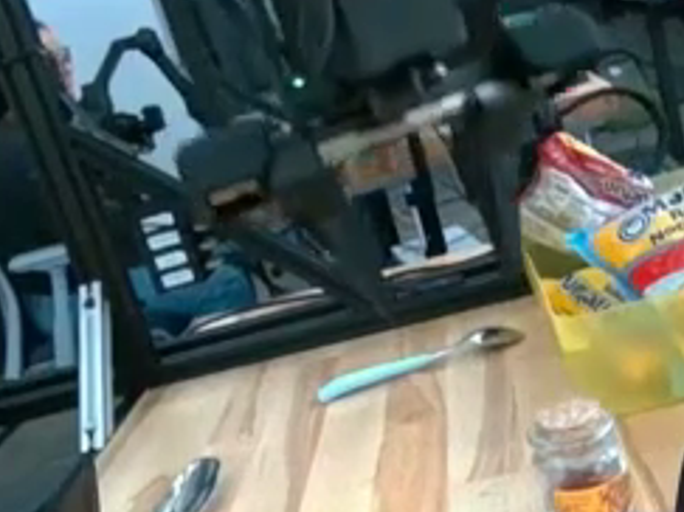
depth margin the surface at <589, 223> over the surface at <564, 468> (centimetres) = 16
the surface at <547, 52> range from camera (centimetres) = 40
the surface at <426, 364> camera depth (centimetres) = 68
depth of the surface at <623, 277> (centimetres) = 53
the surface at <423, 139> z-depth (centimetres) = 41
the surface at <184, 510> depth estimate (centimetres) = 55
